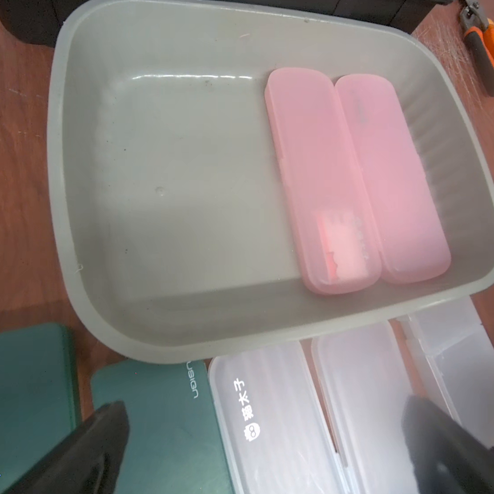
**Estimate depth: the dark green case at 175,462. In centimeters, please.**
18.2 cm

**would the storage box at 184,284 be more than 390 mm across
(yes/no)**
No

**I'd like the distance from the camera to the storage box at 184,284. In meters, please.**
0.234 m

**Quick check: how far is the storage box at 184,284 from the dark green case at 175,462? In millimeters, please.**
108 mm

